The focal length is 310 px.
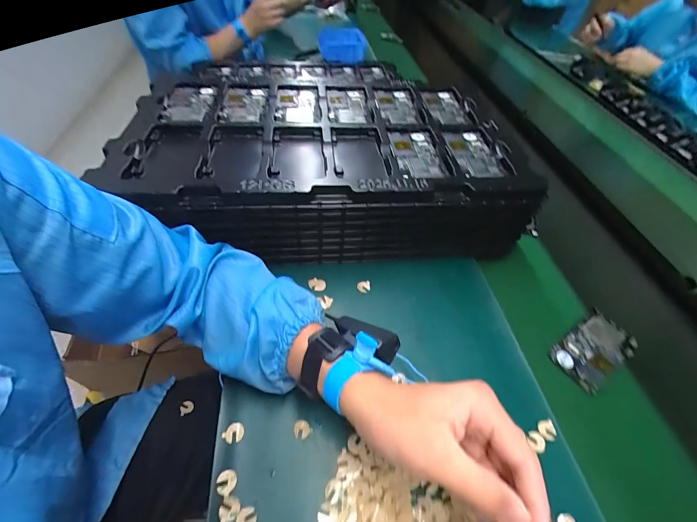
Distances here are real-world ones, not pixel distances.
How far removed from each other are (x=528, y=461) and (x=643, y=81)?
62.79 inches

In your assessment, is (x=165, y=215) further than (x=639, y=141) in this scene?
No

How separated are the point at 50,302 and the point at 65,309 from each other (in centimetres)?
1.2

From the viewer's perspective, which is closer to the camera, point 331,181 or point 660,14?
point 331,181

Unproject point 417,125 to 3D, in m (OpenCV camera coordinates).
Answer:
(0.109, -0.216, 0.499)

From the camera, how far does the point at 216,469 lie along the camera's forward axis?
29.8 cm

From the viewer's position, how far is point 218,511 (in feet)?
0.92

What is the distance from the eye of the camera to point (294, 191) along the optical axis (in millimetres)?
373

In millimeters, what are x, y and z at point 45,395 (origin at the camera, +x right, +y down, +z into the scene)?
(-238, 106, 247)

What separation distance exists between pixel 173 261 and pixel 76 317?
0.297 ft

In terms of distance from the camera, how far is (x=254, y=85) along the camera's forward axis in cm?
53.1

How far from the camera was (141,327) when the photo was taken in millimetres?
338

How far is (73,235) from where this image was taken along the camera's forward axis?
9.54 inches

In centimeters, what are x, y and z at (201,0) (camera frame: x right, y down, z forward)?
(-38.4, -68.1, 82.2)

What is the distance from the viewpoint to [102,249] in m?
0.26

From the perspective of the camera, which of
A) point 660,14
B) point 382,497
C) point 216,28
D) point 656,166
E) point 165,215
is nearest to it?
point 382,497

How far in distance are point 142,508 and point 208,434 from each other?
14.9 centimetres

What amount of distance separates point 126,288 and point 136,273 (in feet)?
0.05

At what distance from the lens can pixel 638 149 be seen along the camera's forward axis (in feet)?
3.51

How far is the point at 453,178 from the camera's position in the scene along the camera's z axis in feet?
1.36

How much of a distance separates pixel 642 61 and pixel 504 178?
126.1cm

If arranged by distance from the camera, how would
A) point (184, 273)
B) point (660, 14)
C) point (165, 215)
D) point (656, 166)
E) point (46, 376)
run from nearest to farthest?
1. point (46, 376)
2. point (184, 273)
3. point (165, 215)
4. point (656, 166)
5. point (660, 14)

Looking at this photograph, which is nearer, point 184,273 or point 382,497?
point 382,497
